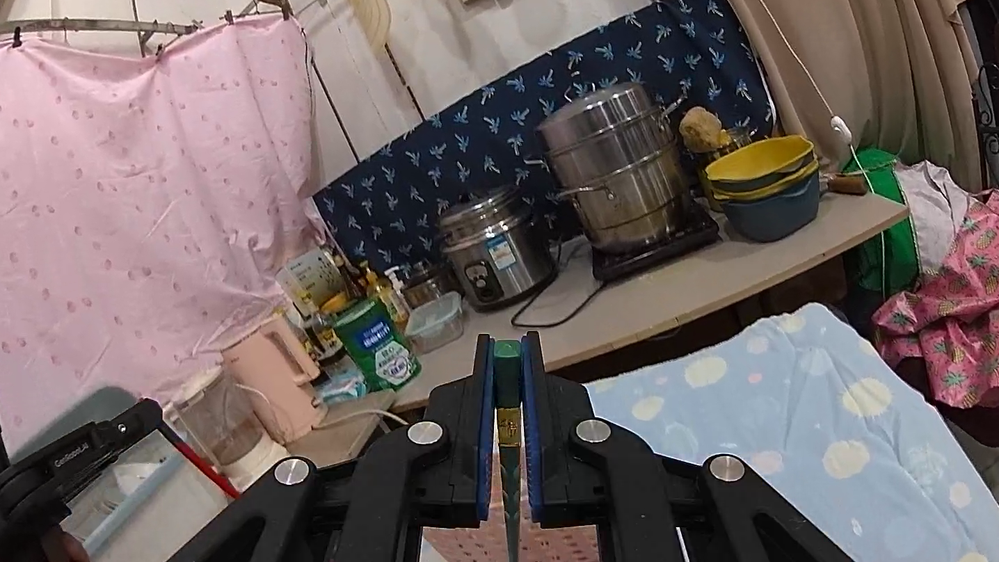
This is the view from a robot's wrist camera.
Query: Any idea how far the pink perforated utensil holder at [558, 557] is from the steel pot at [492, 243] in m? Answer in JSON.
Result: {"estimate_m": 0.745}
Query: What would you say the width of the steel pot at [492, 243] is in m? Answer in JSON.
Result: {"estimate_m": 0.231}
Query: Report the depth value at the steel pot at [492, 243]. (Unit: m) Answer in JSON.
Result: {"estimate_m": 0.991}
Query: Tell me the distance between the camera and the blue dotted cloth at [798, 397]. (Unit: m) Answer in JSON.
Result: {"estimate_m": 0.386}
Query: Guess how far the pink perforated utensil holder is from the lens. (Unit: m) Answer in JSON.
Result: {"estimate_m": 0.303}
